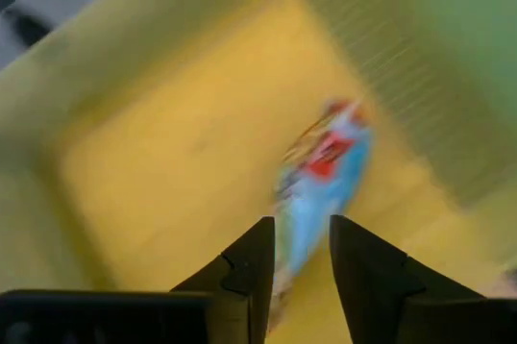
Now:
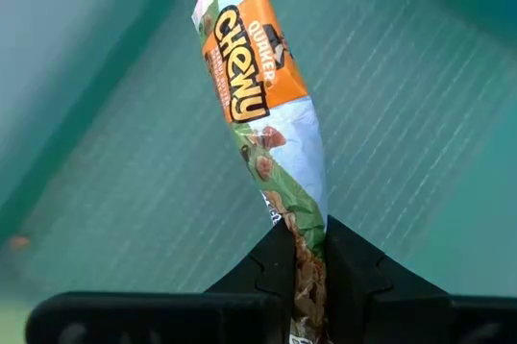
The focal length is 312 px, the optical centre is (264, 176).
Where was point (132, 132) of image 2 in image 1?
out of view
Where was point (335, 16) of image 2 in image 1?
out of view
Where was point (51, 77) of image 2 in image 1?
out of view
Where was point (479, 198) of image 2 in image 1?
out of view
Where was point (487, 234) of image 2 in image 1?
out of view
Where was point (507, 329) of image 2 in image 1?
on the gripper
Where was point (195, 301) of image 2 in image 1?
on the gripper
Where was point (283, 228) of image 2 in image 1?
on the gripper
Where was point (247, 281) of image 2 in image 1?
on the gripper
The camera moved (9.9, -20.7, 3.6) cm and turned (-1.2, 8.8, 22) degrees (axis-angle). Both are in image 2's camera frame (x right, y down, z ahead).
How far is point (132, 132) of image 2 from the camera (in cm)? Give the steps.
Same point in image 1: out of view, so can't triangulate
Depth ≈ 15.7 cm
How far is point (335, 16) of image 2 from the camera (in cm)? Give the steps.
Same point in image 1: out of view, so can't triangulate
Depth ≈ 15.9 cm
